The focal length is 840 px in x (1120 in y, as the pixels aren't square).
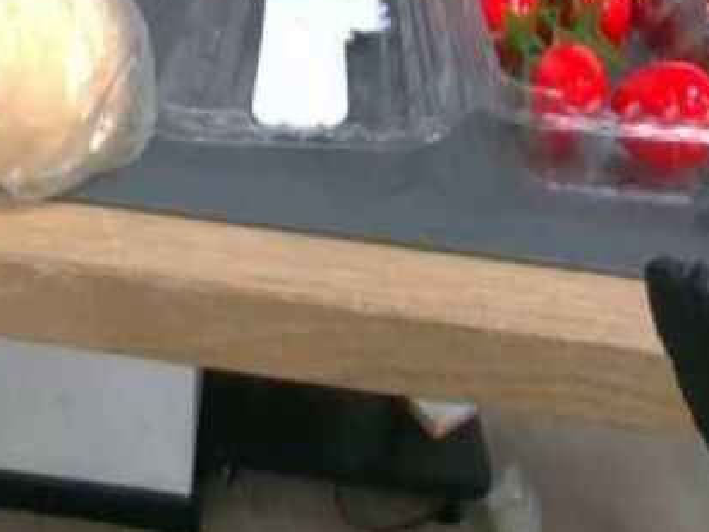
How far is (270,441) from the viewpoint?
3.978 feet

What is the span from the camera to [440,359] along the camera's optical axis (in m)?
0.233

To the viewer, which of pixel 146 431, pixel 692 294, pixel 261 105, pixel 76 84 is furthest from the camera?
pixel 146 431

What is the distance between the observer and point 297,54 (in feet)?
1.052

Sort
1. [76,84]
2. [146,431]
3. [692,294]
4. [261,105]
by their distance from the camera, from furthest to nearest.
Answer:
[146,431], [261,105], [76,84], [692,294]

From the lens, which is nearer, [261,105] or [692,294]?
[692,294]

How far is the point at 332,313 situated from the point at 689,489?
1308 mm

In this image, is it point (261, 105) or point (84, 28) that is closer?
point (84, 28)

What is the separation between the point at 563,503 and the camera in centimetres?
132.1

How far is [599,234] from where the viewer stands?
269 mm

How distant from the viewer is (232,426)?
1218 millimetres

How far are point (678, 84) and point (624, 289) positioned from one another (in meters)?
0.066

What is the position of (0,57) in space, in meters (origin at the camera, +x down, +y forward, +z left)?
(-0.043, 0.218, 0.098)

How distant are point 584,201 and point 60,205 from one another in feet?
0.540

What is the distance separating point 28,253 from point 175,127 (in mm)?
60

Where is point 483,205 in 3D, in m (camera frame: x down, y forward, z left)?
(-0.014, 0.271, -0.039)

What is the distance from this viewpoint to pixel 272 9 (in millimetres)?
351

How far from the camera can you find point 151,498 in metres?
1.114

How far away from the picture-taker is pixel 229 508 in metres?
1.181

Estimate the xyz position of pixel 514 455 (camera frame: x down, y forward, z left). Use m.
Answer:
(0.226, 1.376, -0.245)

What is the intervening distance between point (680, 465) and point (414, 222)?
1304mm

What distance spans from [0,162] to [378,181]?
0.383 feet
